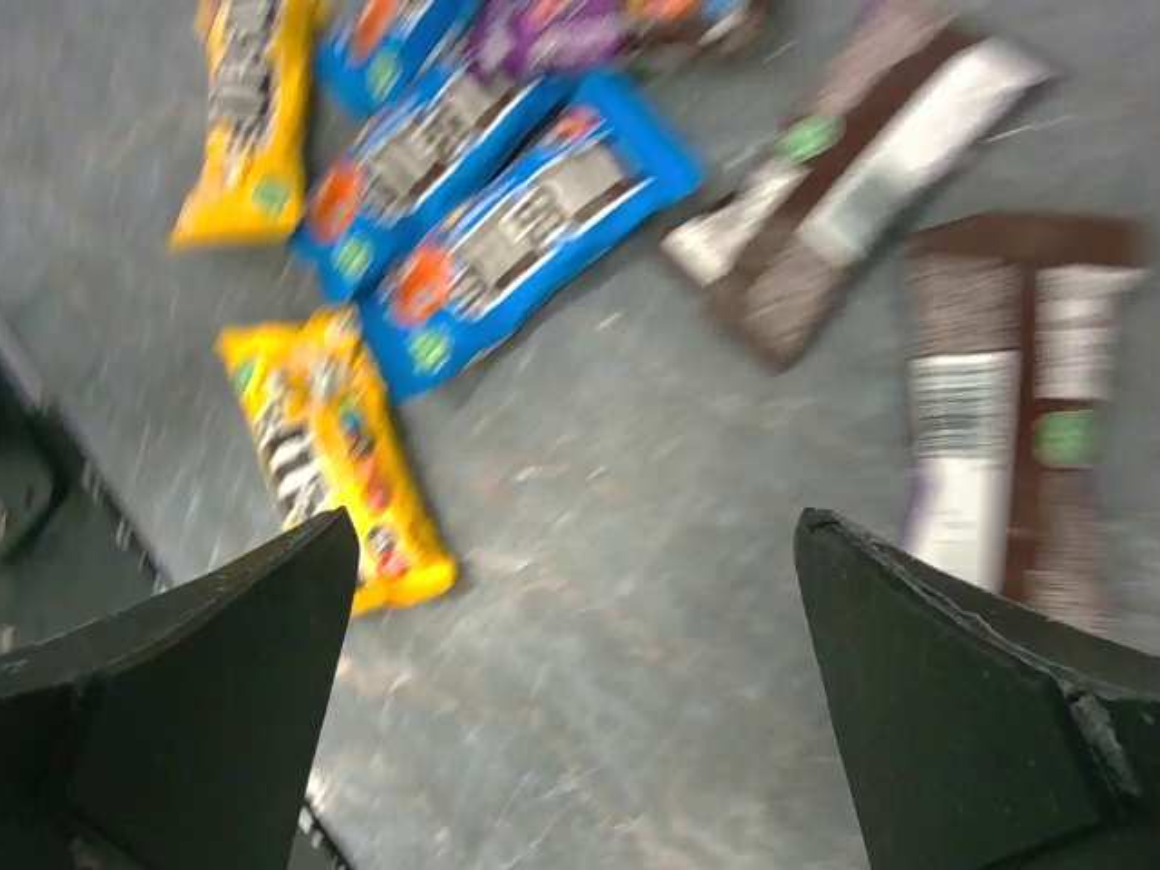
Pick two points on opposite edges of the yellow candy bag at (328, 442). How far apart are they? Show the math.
Actual size: about 12.1 cm
Endpoints: (281, 324), (392, 603)
Apparent size = sqrt((392 - 281)^2 + (603 - 324)^2) = 300 px
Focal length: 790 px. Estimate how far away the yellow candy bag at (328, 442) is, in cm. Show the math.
Distance from the camera = focal length * actual size / apparent size = 790 * 12.1 / 300 = 31.9 cm
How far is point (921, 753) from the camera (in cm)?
9.5
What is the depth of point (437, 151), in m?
0.30
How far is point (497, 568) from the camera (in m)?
0.29
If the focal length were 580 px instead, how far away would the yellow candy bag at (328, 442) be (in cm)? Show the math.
Distance from the camera = focal length * actual size / apparent size = 580 * 12.1 / 300 = 23.4 cm
